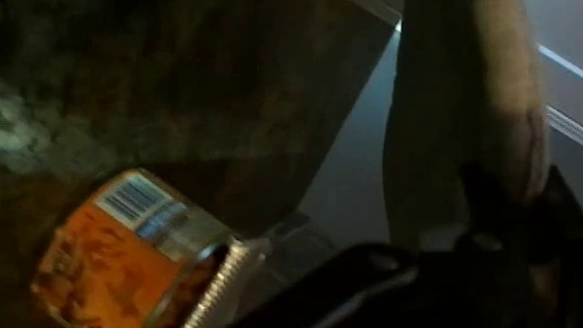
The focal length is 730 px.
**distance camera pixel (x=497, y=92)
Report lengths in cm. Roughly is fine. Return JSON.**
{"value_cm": 15}

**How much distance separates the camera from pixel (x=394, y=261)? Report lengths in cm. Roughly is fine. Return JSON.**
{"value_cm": 12}

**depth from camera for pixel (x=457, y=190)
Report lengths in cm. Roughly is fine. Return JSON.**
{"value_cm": 18}

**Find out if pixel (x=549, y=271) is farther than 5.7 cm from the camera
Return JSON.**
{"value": true}

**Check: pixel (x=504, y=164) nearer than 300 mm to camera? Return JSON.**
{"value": true}

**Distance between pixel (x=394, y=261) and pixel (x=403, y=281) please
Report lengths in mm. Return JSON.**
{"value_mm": 5}

